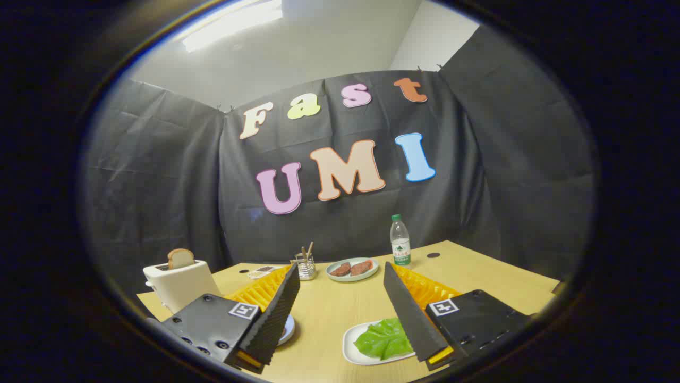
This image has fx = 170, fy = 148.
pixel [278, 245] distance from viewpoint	97.0 centimeters
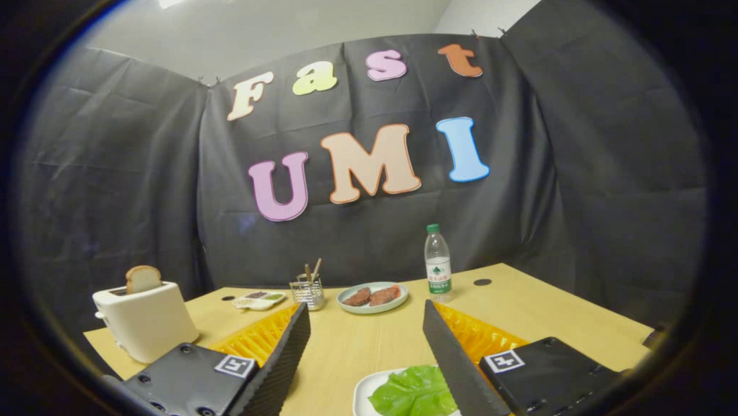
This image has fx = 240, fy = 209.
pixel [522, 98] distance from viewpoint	82.6 centimeters
